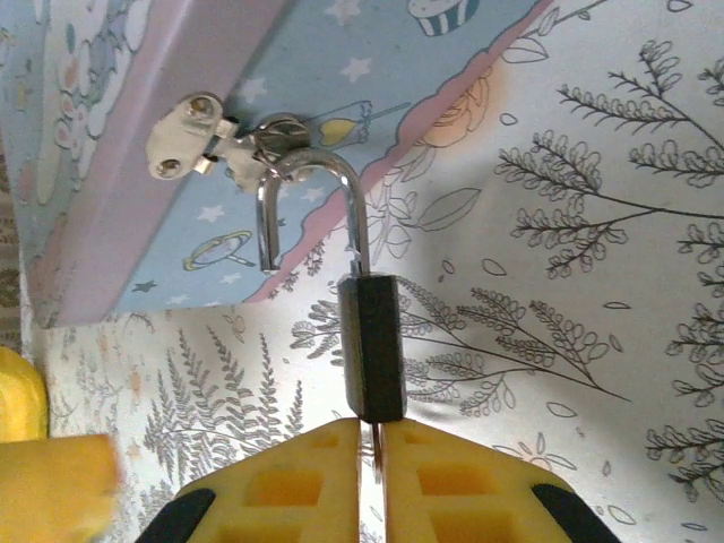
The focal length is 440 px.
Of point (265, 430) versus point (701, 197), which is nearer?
point (701, 197)

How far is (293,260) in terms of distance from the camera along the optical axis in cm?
15.9

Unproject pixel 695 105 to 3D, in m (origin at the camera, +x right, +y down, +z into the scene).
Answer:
(0.063, -0.032, 0.084)

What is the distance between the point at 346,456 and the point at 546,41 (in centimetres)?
10.0

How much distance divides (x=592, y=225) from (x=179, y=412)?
8.53 inches

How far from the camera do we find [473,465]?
0.070m

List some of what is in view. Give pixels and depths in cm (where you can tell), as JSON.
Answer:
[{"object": "metal hasp", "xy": [199, 136], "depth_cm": 8.7}, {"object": "thin silvery key", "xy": [376, 454]}]

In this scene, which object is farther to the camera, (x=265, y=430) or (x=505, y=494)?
(x=265, y=430)

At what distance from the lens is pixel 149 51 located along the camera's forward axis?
73 millimetres

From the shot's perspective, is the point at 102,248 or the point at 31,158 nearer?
the point at 102,248

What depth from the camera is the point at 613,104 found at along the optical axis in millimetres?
93

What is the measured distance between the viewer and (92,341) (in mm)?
325

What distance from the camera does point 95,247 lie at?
104mm

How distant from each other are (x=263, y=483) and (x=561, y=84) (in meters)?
0.103

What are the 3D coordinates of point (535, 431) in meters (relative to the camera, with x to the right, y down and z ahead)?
(0.041, 0.039, 0.106)

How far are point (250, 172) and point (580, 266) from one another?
79 millimetres

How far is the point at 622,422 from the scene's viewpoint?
0.093 metres

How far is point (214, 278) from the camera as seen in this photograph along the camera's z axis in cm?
14.5
